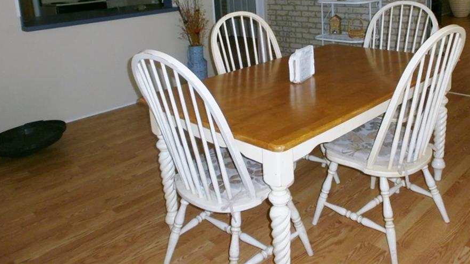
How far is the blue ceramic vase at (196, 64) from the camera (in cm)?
454.7
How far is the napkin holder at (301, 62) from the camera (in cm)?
214.6
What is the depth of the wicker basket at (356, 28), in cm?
469.5
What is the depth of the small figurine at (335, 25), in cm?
480.1
